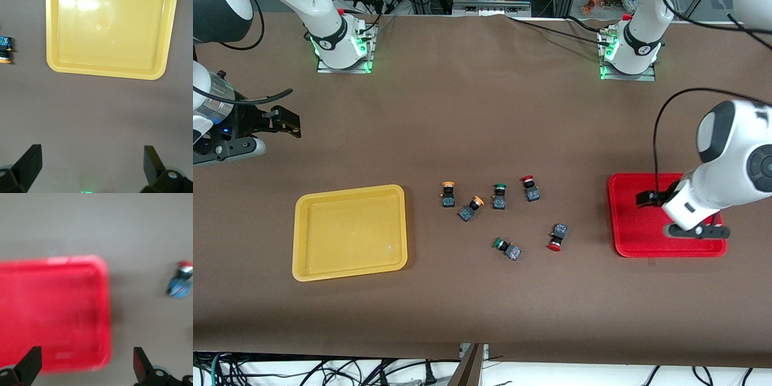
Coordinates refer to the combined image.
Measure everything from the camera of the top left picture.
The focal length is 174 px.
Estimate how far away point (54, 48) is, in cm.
49.8
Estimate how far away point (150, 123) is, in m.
0.551
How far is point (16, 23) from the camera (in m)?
0.498
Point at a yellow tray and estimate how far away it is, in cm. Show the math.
Position in the image: (109, 27)
Edges: (46, 28), (172, 28)
Apparent size = 172 - 46 = 126 px
Actual size ≈ 33.7 cm
Depth = focal length * actual size / apparent size = 174 * 33.7 / 126 = 46.5 cm
